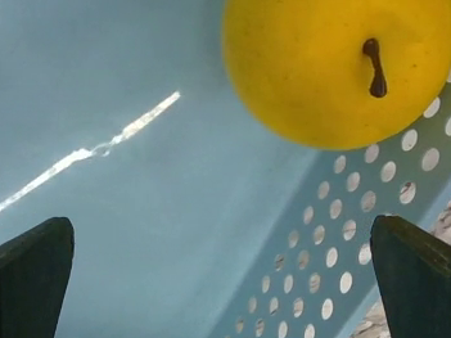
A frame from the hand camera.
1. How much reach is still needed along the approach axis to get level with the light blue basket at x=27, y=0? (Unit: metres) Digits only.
0.097
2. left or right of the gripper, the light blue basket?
left
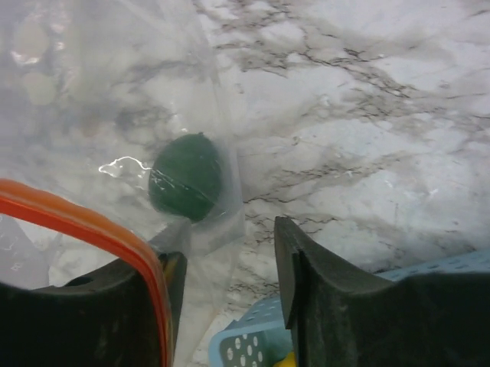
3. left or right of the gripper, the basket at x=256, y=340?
right
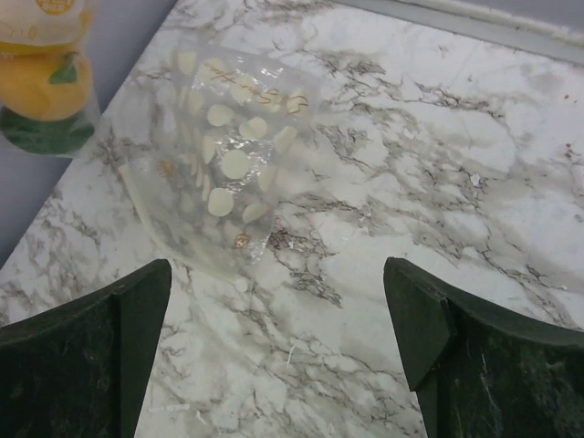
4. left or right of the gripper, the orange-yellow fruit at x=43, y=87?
left
